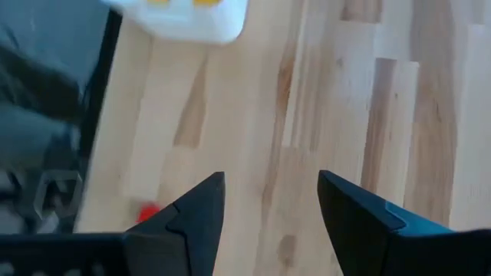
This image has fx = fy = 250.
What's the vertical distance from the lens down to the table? about 27.3 centimetres
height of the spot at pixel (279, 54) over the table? about 0.0 centimetres
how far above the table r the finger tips about 16.2 centimetres
